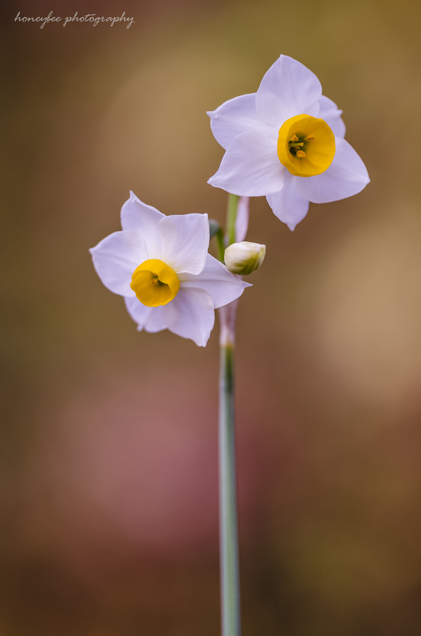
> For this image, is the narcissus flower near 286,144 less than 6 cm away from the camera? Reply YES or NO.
NO
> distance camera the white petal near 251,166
approximately 11.8 cm
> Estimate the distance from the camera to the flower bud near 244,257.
approximately 11.4 cm
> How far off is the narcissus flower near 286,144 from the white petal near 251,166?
approximately 1.0 cm
